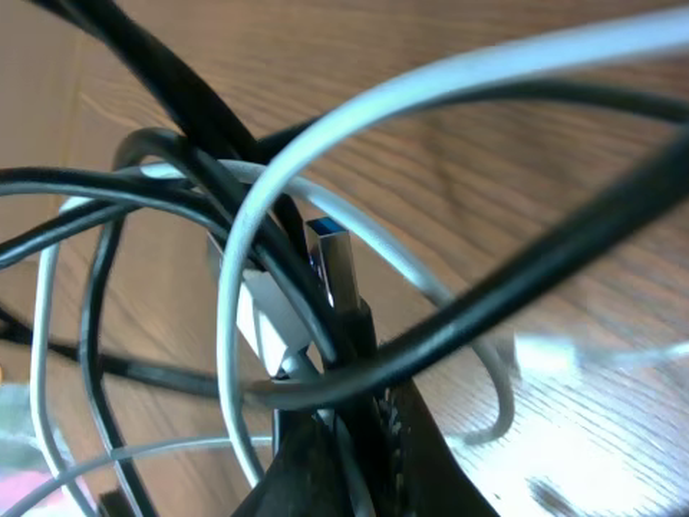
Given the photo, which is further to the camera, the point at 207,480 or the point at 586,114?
the point at 207,480

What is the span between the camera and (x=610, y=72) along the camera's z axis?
20.3 centimetres

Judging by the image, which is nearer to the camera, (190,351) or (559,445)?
(559,445)

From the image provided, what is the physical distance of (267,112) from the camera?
0.37 meters

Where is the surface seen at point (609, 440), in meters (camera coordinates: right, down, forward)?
(0.115, 0.079, 0.198)

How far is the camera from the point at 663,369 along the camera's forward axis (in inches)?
7.31

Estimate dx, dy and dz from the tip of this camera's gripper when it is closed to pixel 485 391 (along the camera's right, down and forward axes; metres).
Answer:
(0.071, 0.034, 0.143)

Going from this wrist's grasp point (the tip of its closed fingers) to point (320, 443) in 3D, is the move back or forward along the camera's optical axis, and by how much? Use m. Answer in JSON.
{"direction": "back", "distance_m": 0.026}

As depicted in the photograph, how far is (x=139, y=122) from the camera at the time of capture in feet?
1.72

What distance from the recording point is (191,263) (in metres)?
0.44

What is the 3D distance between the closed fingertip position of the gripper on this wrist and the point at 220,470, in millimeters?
350

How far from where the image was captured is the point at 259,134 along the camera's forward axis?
0.37m

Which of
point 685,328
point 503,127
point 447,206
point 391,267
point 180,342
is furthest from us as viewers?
point 180,342

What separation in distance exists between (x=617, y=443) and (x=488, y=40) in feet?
0.67

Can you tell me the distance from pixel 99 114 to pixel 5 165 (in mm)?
175

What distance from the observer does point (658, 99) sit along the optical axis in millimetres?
190

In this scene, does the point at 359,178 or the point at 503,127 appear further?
the point at 359,178

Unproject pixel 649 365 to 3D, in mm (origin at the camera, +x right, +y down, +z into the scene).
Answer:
(126, 44, 189)

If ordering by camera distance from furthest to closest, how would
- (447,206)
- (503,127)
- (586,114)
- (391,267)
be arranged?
(391,267) → (447,206) → (503,127) → (586,114)

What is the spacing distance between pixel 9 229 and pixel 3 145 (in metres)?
0.13

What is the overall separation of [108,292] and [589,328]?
0.54 metres

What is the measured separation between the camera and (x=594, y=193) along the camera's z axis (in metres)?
0.21

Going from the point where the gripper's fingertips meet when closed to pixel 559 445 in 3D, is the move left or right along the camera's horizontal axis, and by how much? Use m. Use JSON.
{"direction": "right", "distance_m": 0.098}

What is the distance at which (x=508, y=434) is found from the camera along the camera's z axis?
0.23m

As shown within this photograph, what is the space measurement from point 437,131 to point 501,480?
18.7cm

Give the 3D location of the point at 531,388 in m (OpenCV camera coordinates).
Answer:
(0.090, 0.062, 0.222)

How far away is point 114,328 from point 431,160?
45.2 cm
